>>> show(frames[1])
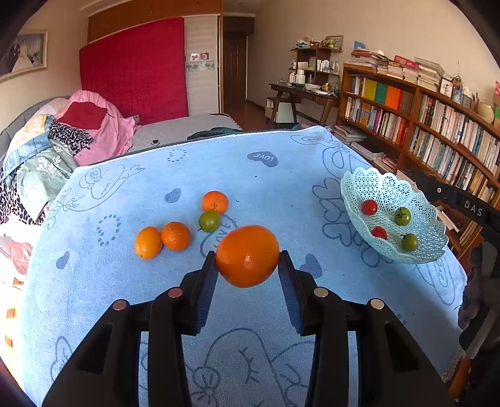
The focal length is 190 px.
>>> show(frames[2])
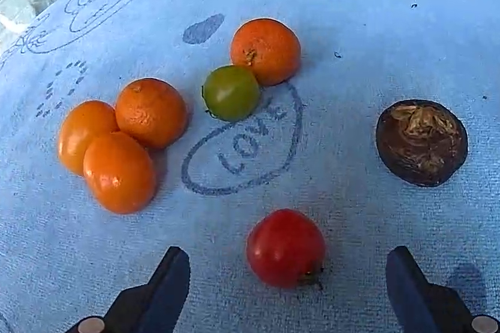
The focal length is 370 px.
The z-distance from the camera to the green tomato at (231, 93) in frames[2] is 183 mm.
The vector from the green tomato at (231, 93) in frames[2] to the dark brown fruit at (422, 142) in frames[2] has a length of 96 mm.
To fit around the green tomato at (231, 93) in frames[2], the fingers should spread 29 mm.
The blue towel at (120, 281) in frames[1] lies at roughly 192 mm from the camera.
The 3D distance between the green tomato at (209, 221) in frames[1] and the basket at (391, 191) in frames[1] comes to 341 mm.
